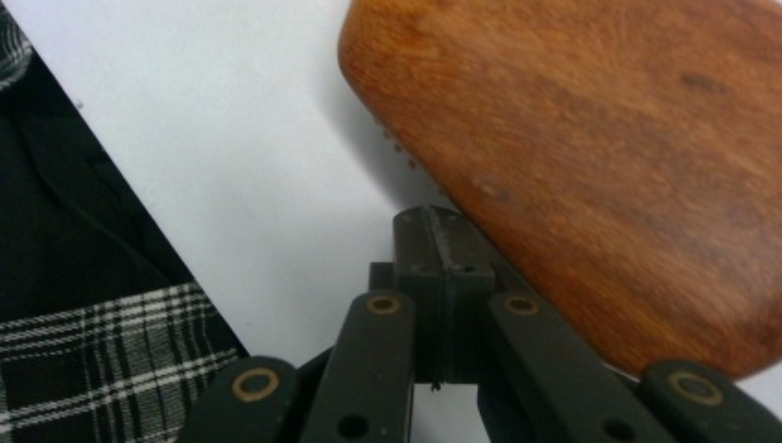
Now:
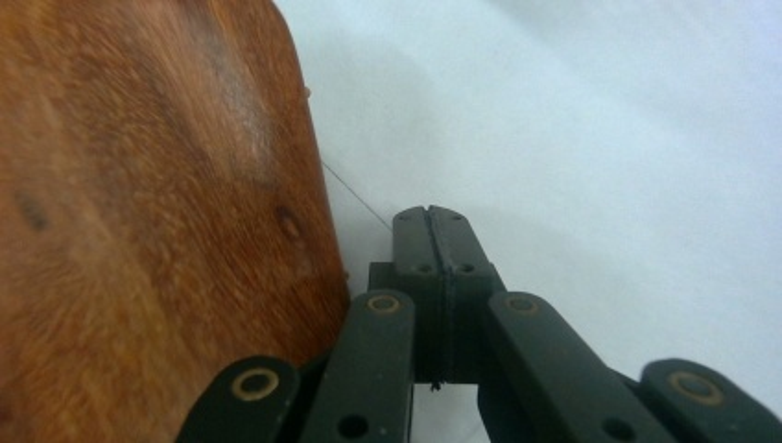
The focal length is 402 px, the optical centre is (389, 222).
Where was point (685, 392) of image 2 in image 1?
on the gripper
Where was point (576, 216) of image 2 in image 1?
out of view
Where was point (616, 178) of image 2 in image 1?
out of view
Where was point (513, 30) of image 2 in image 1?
out of view
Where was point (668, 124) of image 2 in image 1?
out of view
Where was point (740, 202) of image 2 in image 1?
out of view
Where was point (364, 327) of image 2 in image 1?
on the gripper
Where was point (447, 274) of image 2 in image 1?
on the gripper
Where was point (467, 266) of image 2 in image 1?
on the gripper
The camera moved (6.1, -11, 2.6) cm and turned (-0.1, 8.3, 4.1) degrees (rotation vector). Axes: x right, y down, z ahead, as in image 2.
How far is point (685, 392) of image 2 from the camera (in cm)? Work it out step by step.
Same point in image 1: it moves with the camera, so can't triangulate
Estimated depth ≈ 5.4 cm
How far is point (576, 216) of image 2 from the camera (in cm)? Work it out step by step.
Same point in image 1: out of view, so can't triangulate
Estimated depth ≈ 12.0 cm
